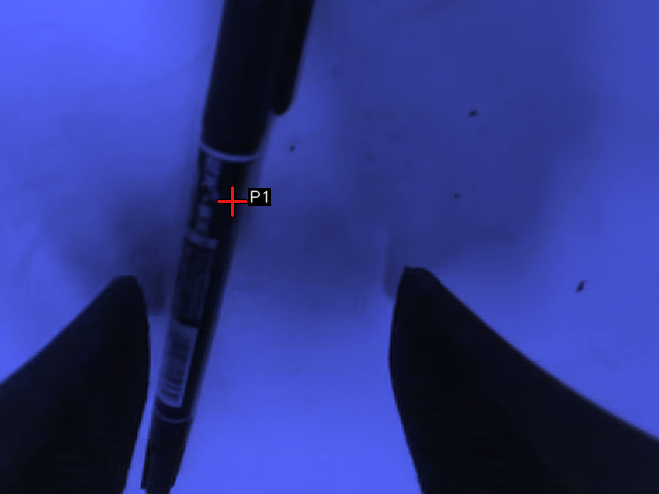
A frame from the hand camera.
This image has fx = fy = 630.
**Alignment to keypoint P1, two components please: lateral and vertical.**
0.007 m left, 0.026 m up.

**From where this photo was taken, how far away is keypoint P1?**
0.111 m.

